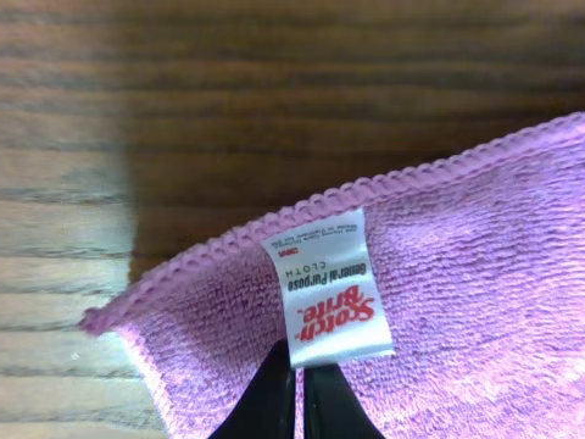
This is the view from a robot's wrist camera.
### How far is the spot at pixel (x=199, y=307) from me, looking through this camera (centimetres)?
8.3 cm.

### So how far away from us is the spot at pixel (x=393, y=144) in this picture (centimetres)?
8.4 cm.

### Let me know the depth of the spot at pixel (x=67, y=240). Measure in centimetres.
8.7 cm.

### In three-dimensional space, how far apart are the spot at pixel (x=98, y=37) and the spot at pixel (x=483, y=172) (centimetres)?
7.9 cm.

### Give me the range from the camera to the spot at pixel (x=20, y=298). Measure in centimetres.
9.1 cm.

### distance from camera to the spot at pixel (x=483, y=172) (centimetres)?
8.0 cm.

